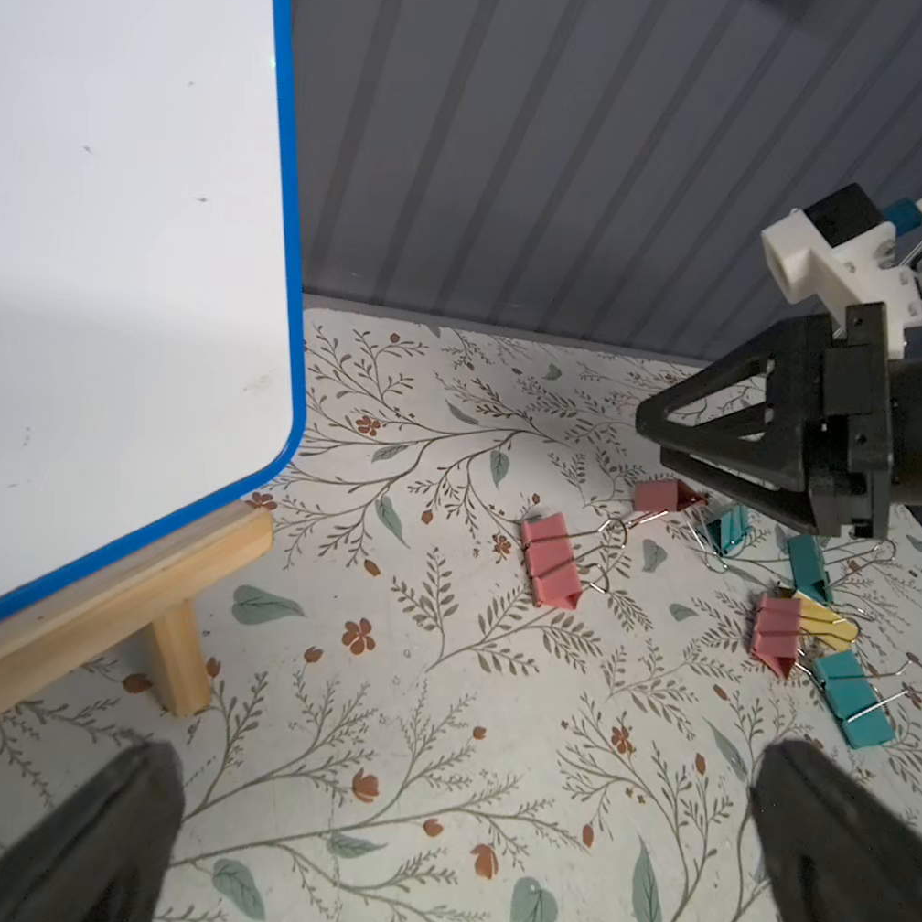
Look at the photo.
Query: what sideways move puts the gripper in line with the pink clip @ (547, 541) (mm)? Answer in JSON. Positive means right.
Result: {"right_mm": 54}
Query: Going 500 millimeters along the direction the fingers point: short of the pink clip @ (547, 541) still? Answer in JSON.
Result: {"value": false}
